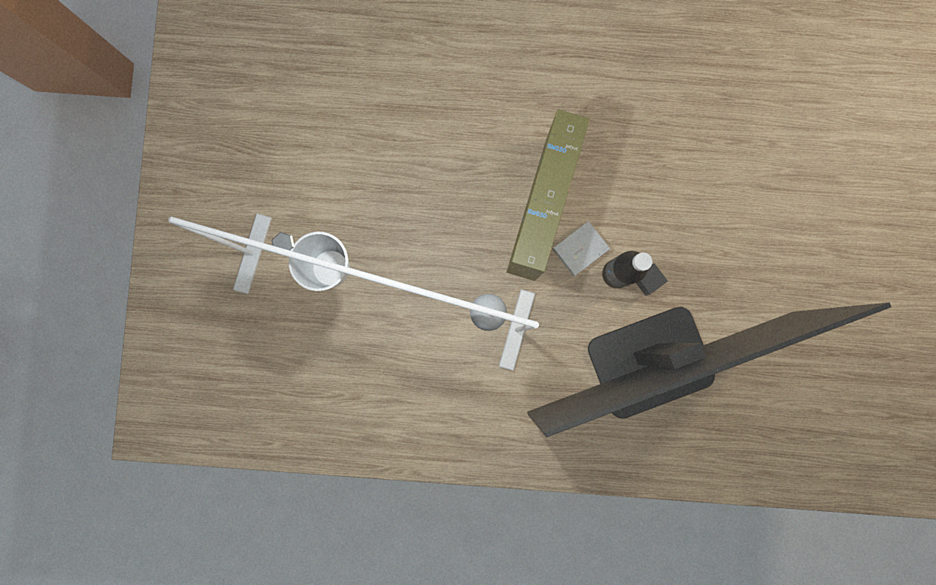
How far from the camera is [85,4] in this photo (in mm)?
2342

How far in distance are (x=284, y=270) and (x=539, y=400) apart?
0.572m

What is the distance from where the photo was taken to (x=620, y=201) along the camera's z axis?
5.039 feet

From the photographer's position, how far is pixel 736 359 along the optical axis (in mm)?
1105

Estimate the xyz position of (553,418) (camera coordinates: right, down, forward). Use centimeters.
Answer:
(13.6, 19.9, 119.8)

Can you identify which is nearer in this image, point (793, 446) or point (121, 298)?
point (793, 446)

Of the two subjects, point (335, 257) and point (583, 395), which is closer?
point (335, 257)

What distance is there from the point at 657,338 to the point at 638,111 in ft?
1.521

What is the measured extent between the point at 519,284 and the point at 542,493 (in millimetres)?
949

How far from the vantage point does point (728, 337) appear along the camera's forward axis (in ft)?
4.617

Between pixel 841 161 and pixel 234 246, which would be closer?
pixel 234 246

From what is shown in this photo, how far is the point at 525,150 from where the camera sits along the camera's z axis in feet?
5.063

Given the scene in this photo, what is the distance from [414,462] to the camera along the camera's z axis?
1.501 meters

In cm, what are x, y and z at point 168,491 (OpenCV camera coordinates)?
(-88.4, 58.6, 224.3)

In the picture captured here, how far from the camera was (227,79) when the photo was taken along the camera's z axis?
61.15 inches

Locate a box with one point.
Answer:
(580,248)

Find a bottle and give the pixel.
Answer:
[626,269]

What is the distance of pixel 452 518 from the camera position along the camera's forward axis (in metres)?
2.237

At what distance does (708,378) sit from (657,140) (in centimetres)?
49.0
